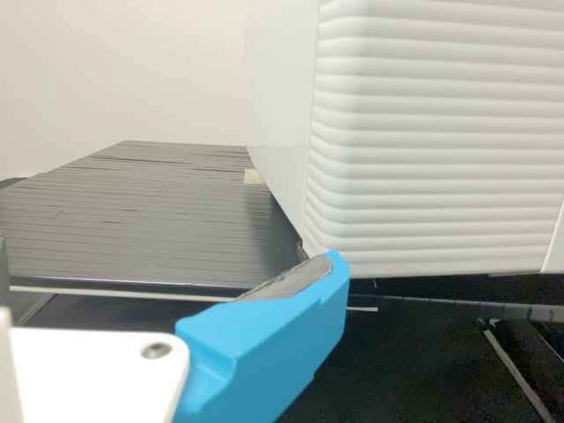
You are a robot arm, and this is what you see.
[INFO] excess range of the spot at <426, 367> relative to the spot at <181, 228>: 5.9 centimetres
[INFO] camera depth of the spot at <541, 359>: 41.6 centimetres
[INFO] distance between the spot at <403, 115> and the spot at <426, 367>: 35.2 centimetres
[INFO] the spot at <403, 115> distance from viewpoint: 17.8 centimetres
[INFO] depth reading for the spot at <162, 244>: 34.0 centimetres
